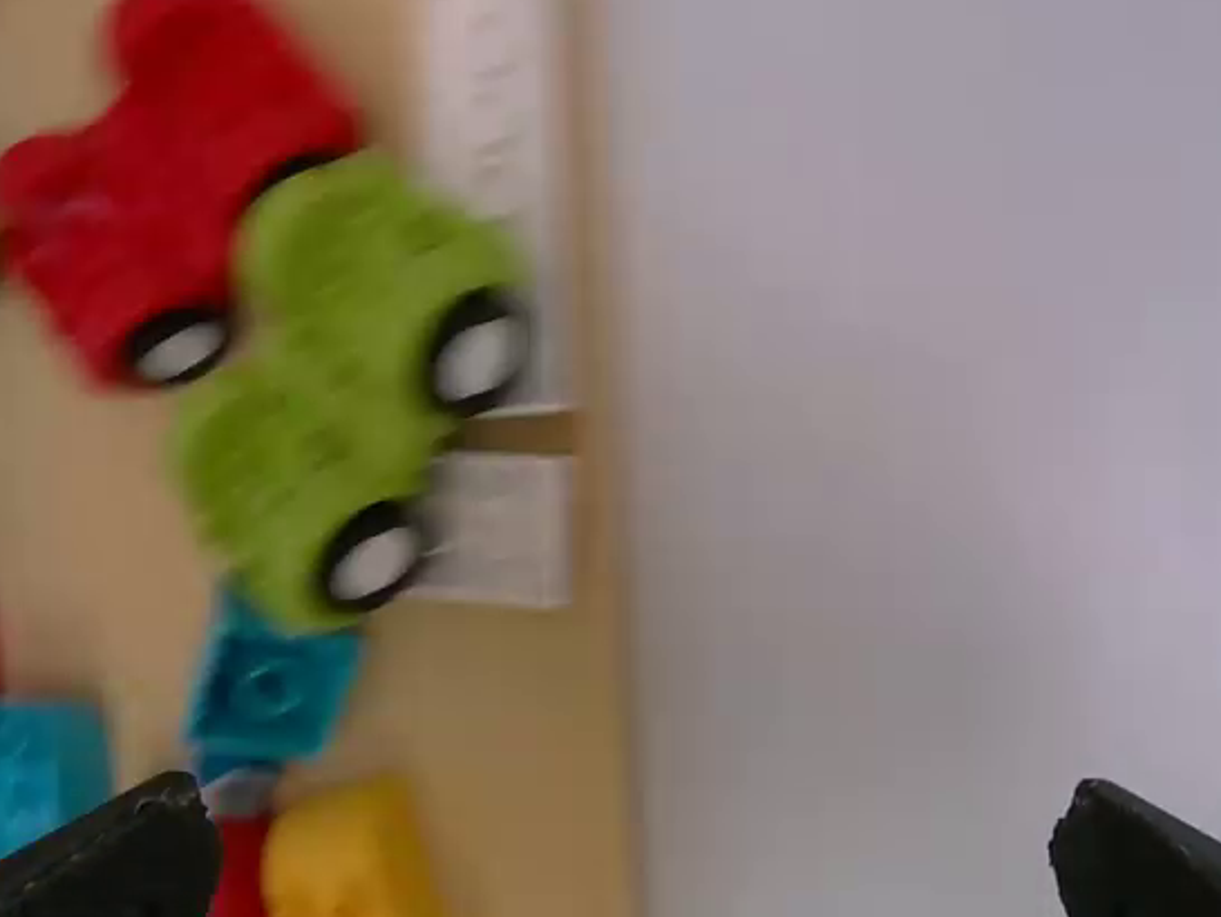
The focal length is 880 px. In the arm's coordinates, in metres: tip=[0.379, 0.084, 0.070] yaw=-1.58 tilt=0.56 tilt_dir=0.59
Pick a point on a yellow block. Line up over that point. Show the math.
Yellow block: pixel (365, 911)
Going straight down, the gripper lands at: (781, 670)
Offset right in the image ≈ -0.090 m
Offset up in the image ≈ -0.057 m
Image right, in the arm's axes = (cos(yaw), sin(yaw)) = (cos(-1.58), sin(-1.58)) = (-0.009, -1.000)
Image up, in the arm's axes = (-sin(yaw), cos(yaw)) = (1.000, -0.009)
Move = offset right × image right + offset up × image up = -0.090 × (-0.009, -1.000) + (-0.057) × (1.000, -0.009) = (-0.056, 0.091) m
New position = tip + move = (0.379, 0.084) + (-0.056, 0.091) = (0.323, 0.175) m
Length of the move = √((-0.056)² + 0.091²) = 0.107 m
Lined up before the move (within 0.02 m)? 0.107 ≥ 0.02, so no
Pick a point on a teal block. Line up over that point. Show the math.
Teal block: pixel (269, 676)
Going straight down, the gripper lands at: (781, 670)
Offset right in the image ≈ -0.116 m
Offset up in the image ≈ -0.004 m
Image right, in the arm's axes = (cos(yaw), sin(yaw)) = (cos(-1.58), sin(-1.58)) = (-0.009, -1.000)
Image up, in the arm's axes = (-sin(yaw), cos(yaw)) = (1.000, -0.009)
Move = offset right × image right + offset up × image up = -0.116 × (-0.009, -1.000) + (-0.004) × (1.000, -0.009) = (-0.003, 0.116) m
New position = tip + move = (0.379, 0.084) + (-0.003, 0.116) = (0.376, 0.200) m
Length of the move = √((-0.003)² + 0.116²) = 0.116 m
Lined up before the move (within 0.02 m)? 0.116 ≥ 0.02, so no
